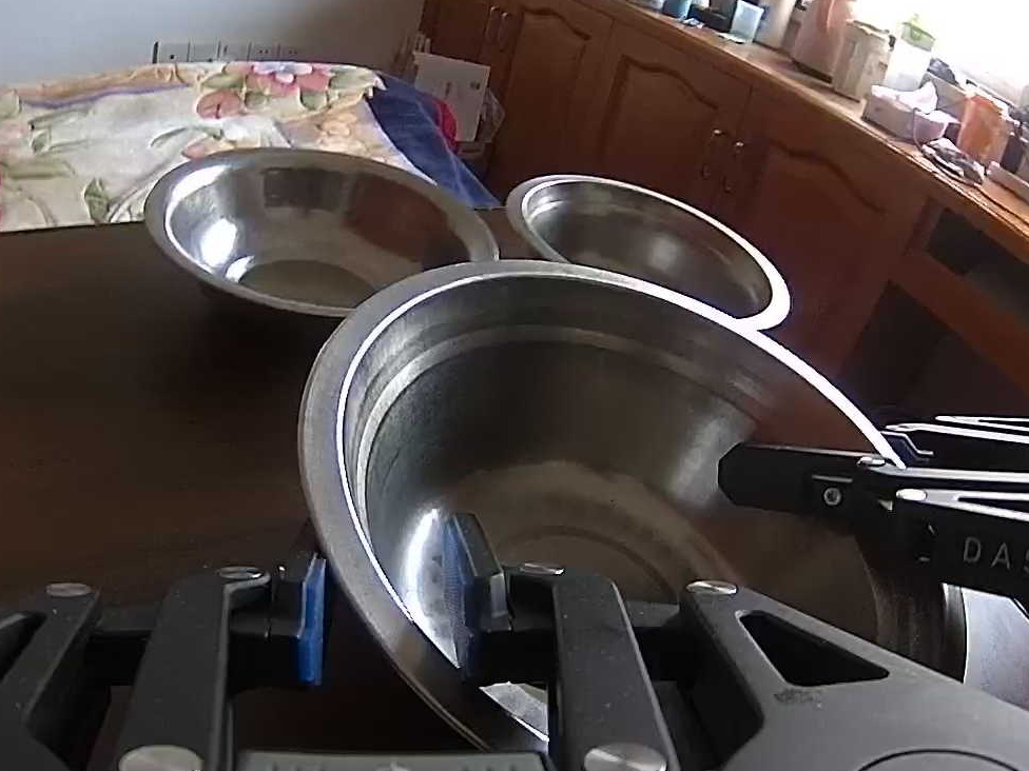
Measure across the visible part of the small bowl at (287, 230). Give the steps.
Actual size ≈ 13.8 cm
Edges: (146, 216), (499, 254)
Size in pixels = √((499 - 146)² + (254 - 216)²) = 355 px
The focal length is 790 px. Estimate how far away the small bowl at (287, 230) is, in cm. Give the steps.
Distance = focal length × actual size / size in pixels = 790 × 13.8 / 355 = 30.7 cm
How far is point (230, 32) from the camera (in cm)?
197.5
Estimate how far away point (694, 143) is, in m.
1.412
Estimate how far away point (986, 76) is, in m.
1.233
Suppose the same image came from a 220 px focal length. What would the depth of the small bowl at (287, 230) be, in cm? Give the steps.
Distance = focal length × actual size / size in pixels = 220 × 13.8 / 355 = 8.6 cm
